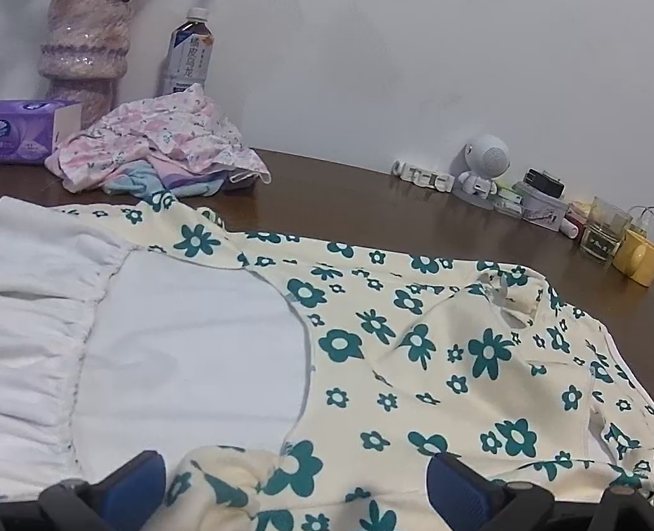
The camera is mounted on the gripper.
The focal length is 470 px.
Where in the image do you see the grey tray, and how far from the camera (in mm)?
I can't tell, because I don't see any grey tray.
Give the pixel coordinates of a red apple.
I don't see a red apple.
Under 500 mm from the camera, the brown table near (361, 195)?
No.
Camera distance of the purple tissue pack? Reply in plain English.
From the lens, the purple tissue pack is about 437 mm away.
